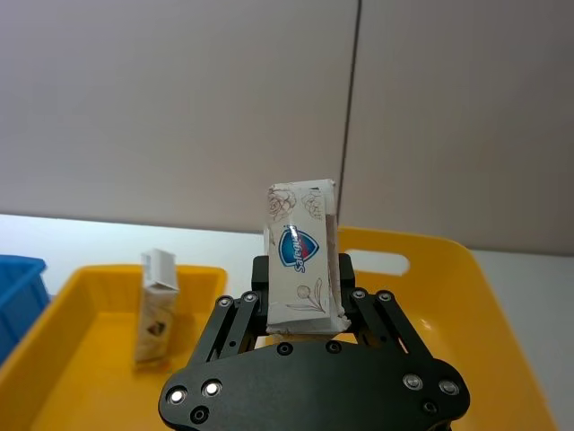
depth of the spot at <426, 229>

~584 mm

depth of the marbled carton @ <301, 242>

~139 mm

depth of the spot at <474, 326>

~362 mm

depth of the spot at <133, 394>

~351 mm

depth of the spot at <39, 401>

~334 mm

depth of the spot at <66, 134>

~529 mm

